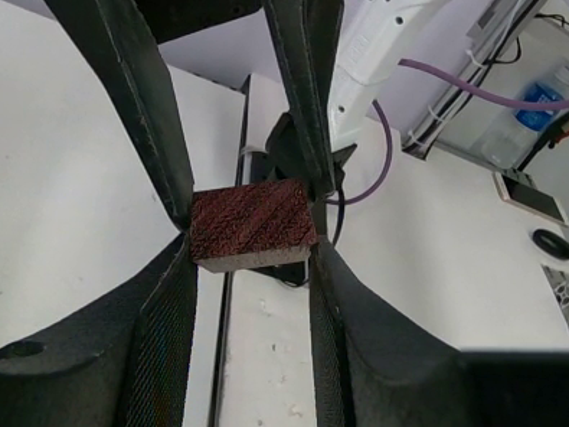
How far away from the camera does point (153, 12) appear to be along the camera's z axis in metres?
0.18

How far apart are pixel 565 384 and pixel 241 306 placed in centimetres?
55.1

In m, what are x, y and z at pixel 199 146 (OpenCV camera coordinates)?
(-0.110, -0.087, 0.723)

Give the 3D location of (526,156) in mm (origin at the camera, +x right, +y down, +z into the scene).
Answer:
(488, -115, 1138)

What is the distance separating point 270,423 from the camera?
50.4cm

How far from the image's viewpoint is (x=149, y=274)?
0.11 metres

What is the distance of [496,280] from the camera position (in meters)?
0.82

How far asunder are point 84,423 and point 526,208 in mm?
1059

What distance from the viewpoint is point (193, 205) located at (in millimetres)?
148

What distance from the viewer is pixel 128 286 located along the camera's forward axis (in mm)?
107

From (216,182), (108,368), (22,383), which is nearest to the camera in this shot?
(22,383)

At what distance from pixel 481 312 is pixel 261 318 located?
1.109 ft

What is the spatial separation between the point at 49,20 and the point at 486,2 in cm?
63.7

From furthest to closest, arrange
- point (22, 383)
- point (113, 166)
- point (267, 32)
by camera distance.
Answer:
point (267, 32), point (113, 166), point (22, 383)

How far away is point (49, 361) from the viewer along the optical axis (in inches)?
2.70

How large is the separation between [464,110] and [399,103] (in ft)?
0.56

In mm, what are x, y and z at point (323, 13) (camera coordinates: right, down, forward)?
(12, -64, 176)

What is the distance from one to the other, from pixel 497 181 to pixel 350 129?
577mm

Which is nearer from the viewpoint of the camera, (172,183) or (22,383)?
(22,383)

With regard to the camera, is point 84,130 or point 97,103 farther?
point 97,103

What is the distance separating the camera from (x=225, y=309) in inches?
22.41

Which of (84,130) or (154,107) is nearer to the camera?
(154,107)

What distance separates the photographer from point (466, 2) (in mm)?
831
